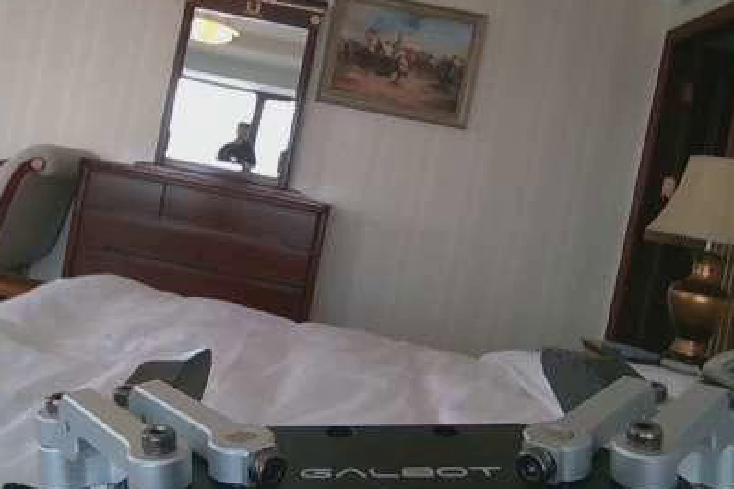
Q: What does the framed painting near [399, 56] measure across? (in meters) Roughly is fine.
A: 0.77 meters
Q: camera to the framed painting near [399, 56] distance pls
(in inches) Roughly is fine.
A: 147 inches
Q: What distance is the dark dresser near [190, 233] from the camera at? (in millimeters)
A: 3266 millimeters
